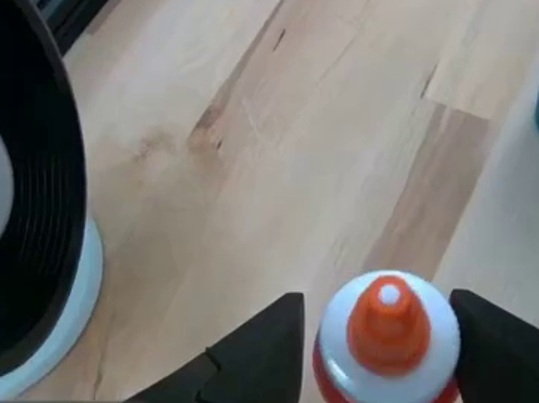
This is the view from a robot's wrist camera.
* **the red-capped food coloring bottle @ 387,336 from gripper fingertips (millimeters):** 25
